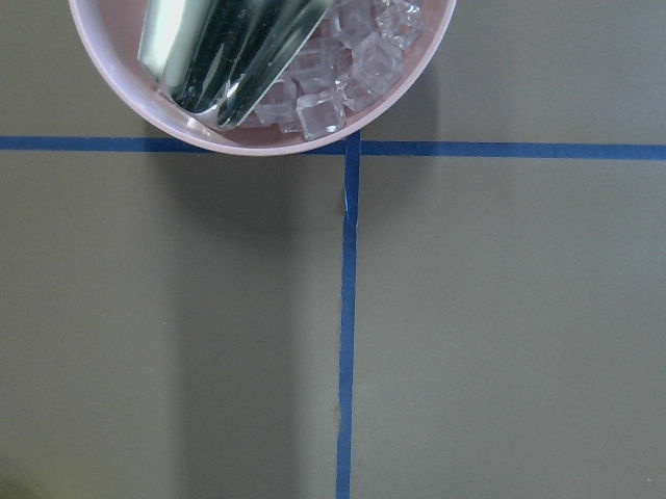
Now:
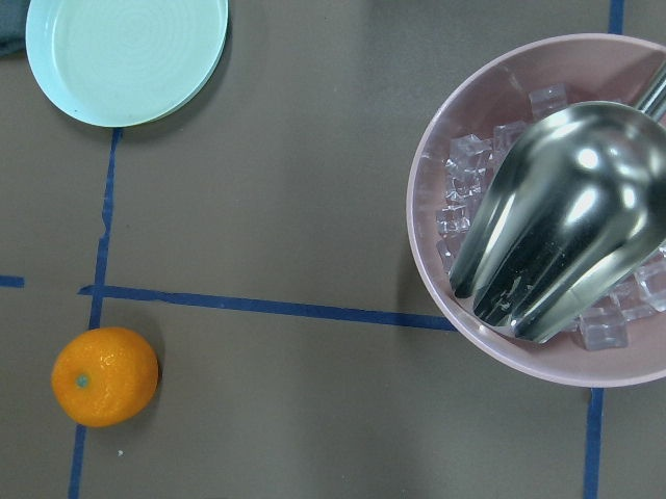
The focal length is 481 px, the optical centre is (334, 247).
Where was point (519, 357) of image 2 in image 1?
[216, 139]
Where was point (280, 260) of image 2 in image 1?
[15, 88]
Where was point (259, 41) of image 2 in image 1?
out of view
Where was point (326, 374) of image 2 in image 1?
[75, 209]
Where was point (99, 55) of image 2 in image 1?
out of view
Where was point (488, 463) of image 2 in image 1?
[247, 285]
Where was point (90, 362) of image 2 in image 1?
out of view
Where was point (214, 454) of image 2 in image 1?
out of view
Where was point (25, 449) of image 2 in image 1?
out of view
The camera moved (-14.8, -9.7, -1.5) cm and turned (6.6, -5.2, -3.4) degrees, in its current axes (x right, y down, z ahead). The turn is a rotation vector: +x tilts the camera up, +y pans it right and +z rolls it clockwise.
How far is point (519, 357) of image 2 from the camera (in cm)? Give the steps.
In image 1: (216, 139)
Lens distortion: small
Without the rotation = (216, 139) rotated by (-6.6, 5.2, 3.4) degrees = (268, 192)
Parallax in x = 268 - 519 = -251 px
Pixels from centre = 268 - 334 = -66 px
Depth = (focal length × move right - pixels from centre × move ahead) / parallax = (481 × (-14.8) - (-66) × (-1.5)) / (-251) = (-7118.8 - 99) / (-251) = -7217.8 / (-251) = 28.8 cm
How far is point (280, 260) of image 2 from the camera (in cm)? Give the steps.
In image 1: (15, 88)
Lens distortion: small
Without the rotation = (15, 88) rotated by (-6.6, 5.2, 3.4) degrees = (90, 138)
Parallax in x = 90 - 280 = -190 px
Pixels from centre = 90 - 334 = -244 px
Depth = (focal length × move right - pixels from centre × move ahead) / parallax = (481 × (-14.8) - (-244) × (-1.5)) / (-190) = (-7118.8 - 366) / (-190) = -7484.8 / (-190) = 39.4 cm
